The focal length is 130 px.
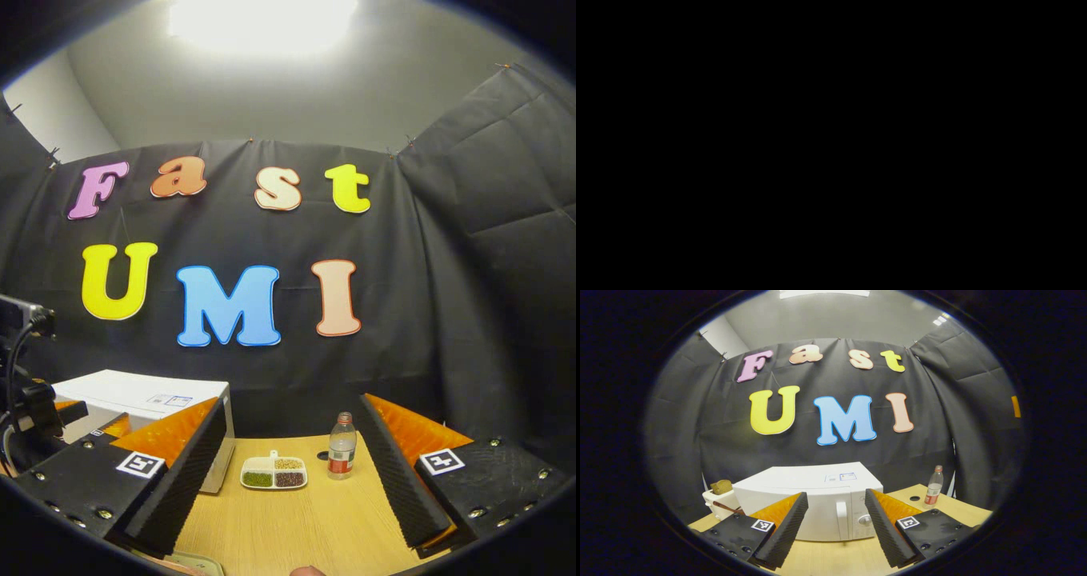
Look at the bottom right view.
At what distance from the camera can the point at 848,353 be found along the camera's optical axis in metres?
0.794

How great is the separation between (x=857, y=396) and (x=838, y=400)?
0.123 m

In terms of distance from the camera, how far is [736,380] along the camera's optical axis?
2.237 ft

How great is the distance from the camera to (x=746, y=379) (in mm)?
698

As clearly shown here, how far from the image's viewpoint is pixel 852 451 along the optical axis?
725 millimetres

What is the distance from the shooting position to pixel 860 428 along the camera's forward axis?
73.5 cm

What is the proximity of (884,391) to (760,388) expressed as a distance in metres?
0.855

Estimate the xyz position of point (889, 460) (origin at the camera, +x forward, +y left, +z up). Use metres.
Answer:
(0.722, -0.335, -0.168)

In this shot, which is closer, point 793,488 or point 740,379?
point 793,488

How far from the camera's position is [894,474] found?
2.311 feet

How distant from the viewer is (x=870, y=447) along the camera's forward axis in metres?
0.732

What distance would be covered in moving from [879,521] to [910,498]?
0.636 metres

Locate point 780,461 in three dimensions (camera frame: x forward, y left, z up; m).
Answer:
(0.678, 0.321, -0.166)

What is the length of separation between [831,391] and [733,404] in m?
0.714

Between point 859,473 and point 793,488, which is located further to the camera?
point 859,473

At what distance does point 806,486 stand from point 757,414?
24.84 inches

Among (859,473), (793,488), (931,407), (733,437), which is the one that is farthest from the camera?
(931,407)

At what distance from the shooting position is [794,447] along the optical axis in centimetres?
69.8

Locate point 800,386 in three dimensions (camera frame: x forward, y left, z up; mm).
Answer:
(737, 221, 361)

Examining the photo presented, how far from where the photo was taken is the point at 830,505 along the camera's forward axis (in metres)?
0.251

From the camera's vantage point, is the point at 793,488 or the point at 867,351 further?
the point at 867,351

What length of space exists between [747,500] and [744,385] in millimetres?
880

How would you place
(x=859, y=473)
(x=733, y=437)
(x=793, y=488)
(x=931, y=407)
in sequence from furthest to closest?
1. (x=931, y=407)
2. (x=733, y=437)
3. (x=859, y=473)
4. (x=793, y=488)
